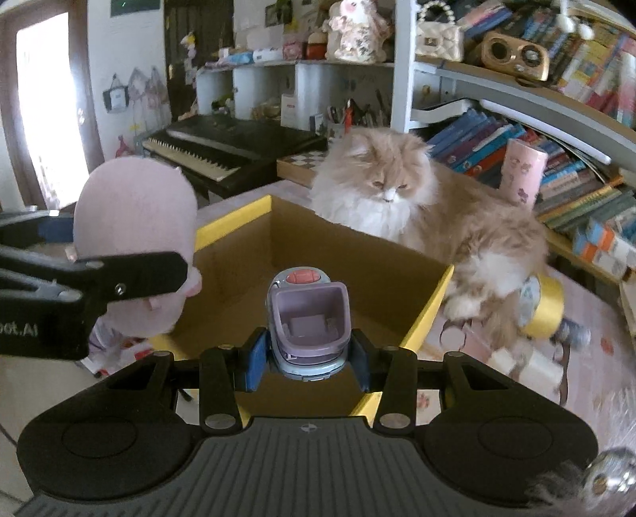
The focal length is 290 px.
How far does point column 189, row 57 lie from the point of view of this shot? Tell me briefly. The camera is 169.5 cm from point column 189, row 57.
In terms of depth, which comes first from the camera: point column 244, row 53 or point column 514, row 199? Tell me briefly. The nearer one is point column 514, row 199.
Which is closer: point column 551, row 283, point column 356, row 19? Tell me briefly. Point column 551, row 283 is closest.
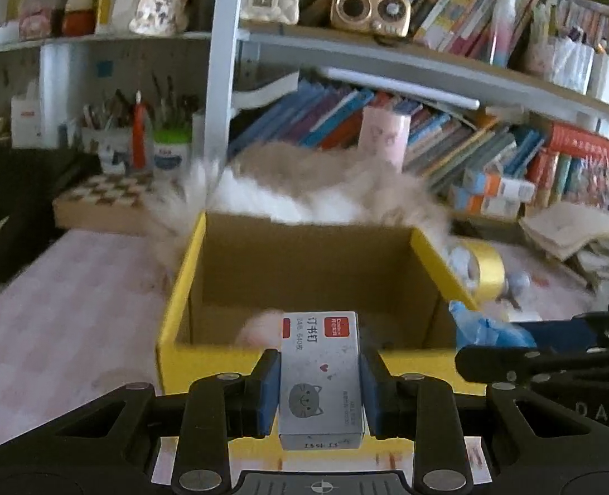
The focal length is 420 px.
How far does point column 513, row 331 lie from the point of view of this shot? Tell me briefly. The camera is 19.1 cm from point column 513, row 331.
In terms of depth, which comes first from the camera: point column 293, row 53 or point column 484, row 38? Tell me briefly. The nearer one is point column 484, row 38.
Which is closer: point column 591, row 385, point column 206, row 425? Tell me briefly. Point column 206, row 425 is closest.
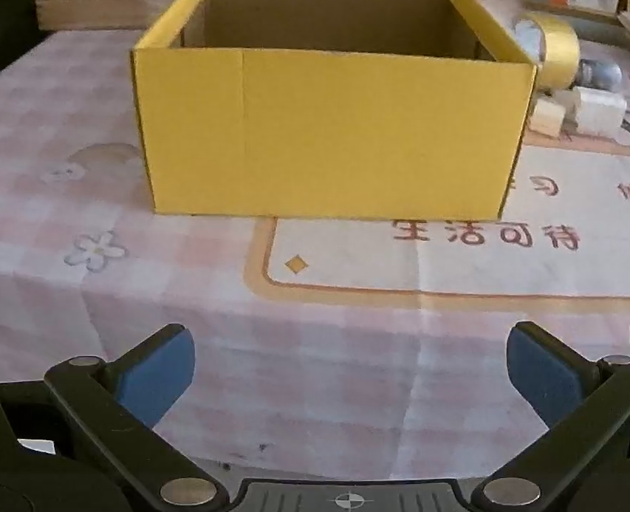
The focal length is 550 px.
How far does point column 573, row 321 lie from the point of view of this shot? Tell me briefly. The camera is 30.9 cm from point column 573, row 321.
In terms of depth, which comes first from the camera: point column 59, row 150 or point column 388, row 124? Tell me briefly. The nearer one is point column 388, row 124.
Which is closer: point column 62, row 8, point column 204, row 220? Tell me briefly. Point column 204, row 220 is closest.
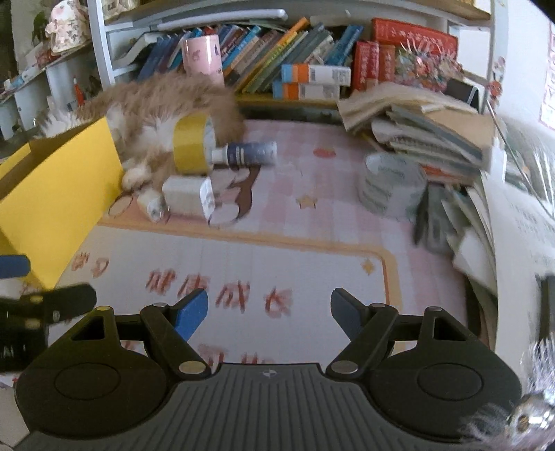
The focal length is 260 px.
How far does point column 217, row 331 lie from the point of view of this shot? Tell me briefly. The camera is 19.4 cm from point column 217, row 331.
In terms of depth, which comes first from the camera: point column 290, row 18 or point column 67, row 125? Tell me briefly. The nearer one is point column 67, row 125.
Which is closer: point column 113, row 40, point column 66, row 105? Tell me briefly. Point column 113, row 40 is closest.
